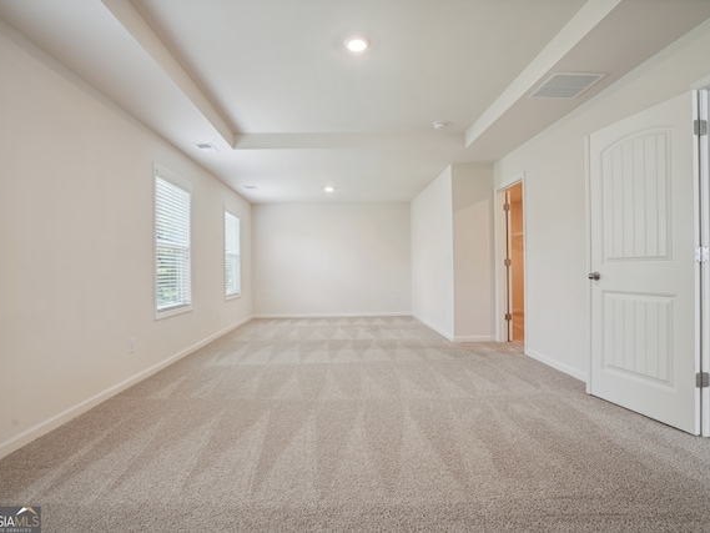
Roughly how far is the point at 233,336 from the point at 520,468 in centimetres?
479

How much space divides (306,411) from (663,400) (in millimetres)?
2364

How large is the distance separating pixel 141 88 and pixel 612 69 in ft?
11.7

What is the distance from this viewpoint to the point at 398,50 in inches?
105

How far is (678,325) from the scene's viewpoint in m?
2.16

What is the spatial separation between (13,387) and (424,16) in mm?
3370

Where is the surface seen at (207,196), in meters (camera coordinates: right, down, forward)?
(-2.19, -1.04, 5.32)

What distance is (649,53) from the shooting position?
7.76ft

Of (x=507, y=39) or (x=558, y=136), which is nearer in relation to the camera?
(x=507, y=39)

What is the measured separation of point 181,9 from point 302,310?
622 centimetres

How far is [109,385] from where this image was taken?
2929mm

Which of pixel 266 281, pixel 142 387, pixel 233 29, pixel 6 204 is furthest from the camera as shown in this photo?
pixel 266 281

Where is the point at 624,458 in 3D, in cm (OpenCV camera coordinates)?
(142, 101, 185)

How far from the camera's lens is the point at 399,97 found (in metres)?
3.42

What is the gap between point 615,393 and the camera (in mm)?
2569

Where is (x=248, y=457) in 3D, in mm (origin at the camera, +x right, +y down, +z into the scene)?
(-578, 1042, 1944)

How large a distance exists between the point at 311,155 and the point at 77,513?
3.94 m

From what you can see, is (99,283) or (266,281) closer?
(99,283)

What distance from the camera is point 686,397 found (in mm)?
2116

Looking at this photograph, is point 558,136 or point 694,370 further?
point 558,136

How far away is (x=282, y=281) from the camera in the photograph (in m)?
7.89

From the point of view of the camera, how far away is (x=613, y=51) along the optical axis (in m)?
2.35

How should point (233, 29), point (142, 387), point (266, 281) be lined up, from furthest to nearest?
point (266, 281)
point (142, 387)
point (233, 29)
